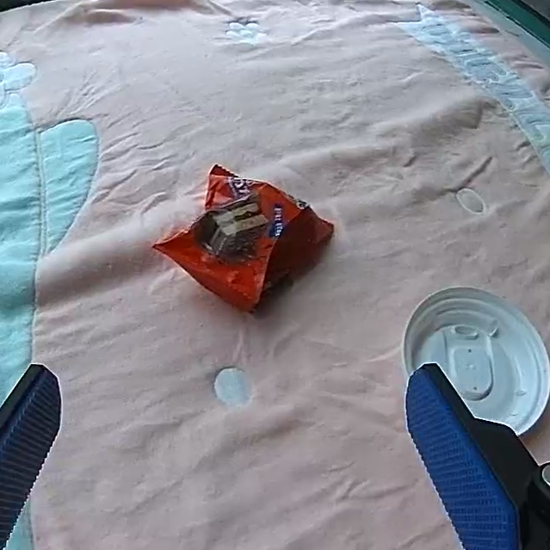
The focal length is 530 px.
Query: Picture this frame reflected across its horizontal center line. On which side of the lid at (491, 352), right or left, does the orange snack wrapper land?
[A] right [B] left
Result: [B]
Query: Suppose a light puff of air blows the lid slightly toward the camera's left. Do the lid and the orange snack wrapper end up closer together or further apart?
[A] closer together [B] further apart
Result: [A]
